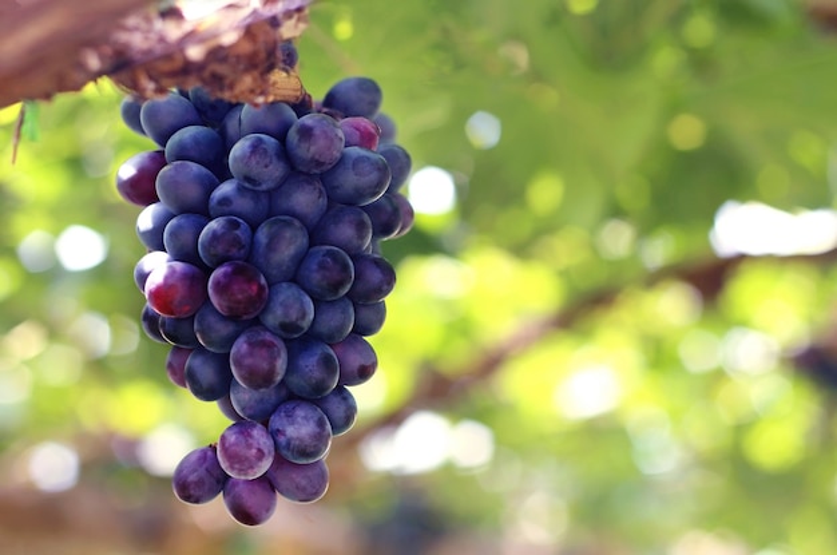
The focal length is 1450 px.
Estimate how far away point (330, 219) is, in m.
0.58
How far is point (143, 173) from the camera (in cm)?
59.6
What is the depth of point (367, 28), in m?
0.75
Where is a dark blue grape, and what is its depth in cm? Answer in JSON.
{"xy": [357, 177], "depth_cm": 57.2}
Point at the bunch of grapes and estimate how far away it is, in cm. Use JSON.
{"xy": [265, 274], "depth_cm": 56.5}
